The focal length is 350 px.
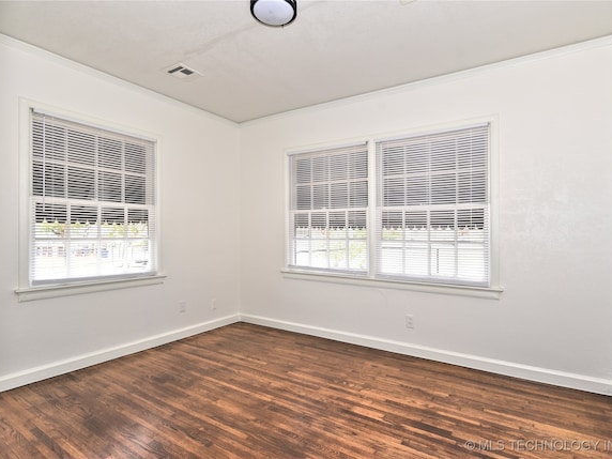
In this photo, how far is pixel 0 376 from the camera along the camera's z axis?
110 inches

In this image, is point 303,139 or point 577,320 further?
point 303,139

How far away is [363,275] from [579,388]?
2076 mm

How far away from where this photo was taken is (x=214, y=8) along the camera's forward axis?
7.89ft

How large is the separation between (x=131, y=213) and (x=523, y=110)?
3903mm

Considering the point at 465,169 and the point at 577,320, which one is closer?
the point at 577,320

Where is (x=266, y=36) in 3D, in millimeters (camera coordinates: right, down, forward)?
(-305, -1519, 2738)

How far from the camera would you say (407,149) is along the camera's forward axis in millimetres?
3566

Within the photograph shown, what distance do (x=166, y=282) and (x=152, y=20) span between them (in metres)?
2.62

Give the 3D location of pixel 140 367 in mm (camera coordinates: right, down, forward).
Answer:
(-1531, 1282, 3270)

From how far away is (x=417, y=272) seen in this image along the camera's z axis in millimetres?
3502

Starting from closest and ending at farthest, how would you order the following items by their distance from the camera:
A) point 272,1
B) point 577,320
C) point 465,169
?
point 272,1
point 577,320
point 465,169

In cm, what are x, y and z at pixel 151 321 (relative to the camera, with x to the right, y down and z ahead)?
(-169, 101, 385)

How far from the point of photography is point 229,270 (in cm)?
477

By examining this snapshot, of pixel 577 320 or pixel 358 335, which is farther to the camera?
pixel 358 335

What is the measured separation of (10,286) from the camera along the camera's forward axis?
2856 millimetres

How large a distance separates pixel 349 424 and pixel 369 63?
9.63 ft

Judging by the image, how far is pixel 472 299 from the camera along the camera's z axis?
317 centimetres

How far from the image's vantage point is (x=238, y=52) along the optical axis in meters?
2.99

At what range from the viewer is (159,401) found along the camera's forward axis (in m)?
2.61

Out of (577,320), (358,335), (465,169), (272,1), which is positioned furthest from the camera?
(358,335)

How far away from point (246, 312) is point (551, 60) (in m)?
4.35

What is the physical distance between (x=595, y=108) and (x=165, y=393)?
4.05 meters
